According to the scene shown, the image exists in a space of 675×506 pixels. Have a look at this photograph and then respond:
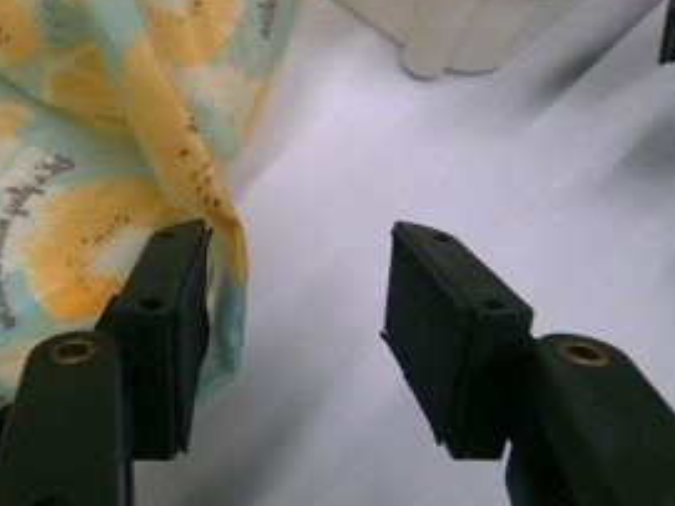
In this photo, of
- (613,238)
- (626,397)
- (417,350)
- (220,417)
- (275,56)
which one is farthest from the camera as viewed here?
(613,238)

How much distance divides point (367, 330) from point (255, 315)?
29mm

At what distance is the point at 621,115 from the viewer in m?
0.207

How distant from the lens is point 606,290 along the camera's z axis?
0.165 metres

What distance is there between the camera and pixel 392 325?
105 mm

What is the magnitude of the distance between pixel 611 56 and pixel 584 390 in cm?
19.4

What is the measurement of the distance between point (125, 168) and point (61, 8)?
4.2 cm

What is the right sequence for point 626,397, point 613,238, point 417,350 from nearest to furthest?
1. point 626,397
2. point 417,350
3. point 613,238

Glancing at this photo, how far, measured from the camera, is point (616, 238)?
176 mm

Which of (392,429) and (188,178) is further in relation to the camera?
(392,429)

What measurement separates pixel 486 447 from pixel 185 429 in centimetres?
4.6

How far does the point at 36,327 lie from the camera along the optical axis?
11.8 cm

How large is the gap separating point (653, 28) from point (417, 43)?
0.113 m

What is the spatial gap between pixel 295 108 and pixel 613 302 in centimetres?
11.0

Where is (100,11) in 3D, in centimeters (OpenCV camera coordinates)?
(-4.8, -5.0, 10.6)

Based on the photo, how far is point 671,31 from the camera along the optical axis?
0.579 ft

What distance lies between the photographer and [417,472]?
12.5 centimetres

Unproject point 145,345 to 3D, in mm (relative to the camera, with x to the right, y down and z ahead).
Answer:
(-27, 13, 73)

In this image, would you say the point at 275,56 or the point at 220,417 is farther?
the point at 275,56

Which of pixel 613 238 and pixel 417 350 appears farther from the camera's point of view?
pixel 613 238

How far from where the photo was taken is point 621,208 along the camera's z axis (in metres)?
0.183

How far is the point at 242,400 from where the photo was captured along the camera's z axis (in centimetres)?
12.4

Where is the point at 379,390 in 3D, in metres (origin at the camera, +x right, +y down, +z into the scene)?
(0.010, 0.033, 0.133)
